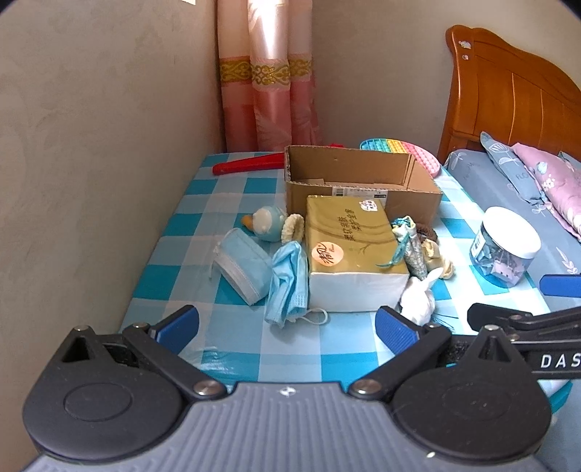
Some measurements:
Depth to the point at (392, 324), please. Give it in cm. 11.6 centimetres
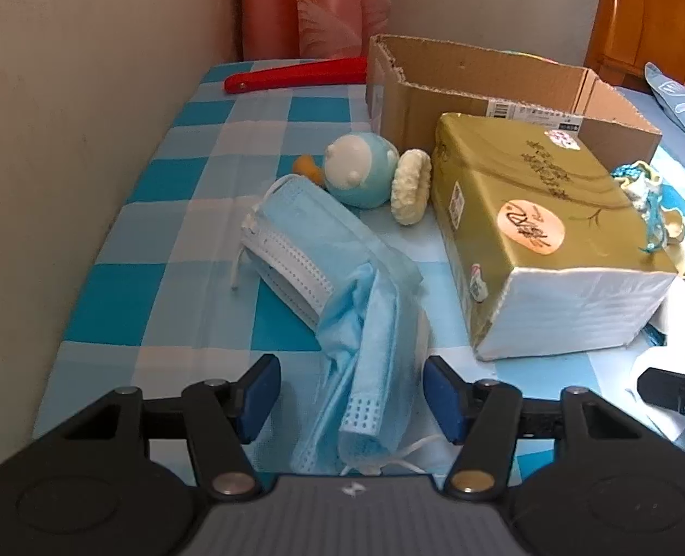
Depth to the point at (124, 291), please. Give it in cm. 20.3 centimetres
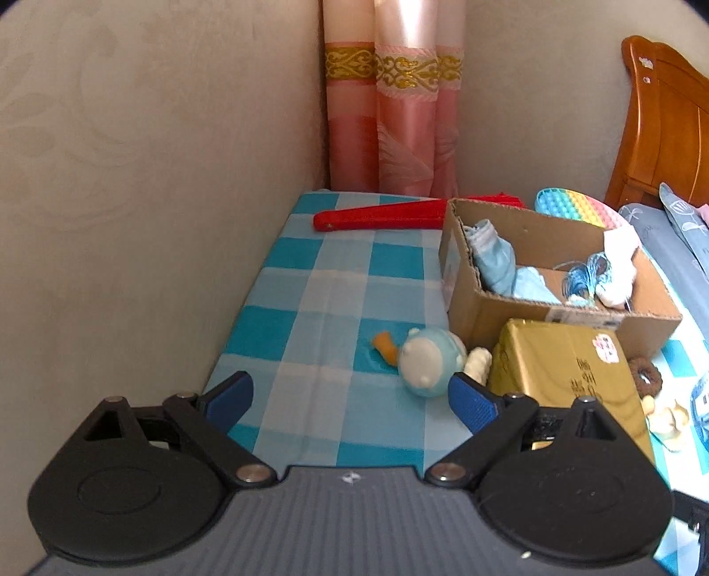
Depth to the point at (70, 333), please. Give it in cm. 10.6 centimetres
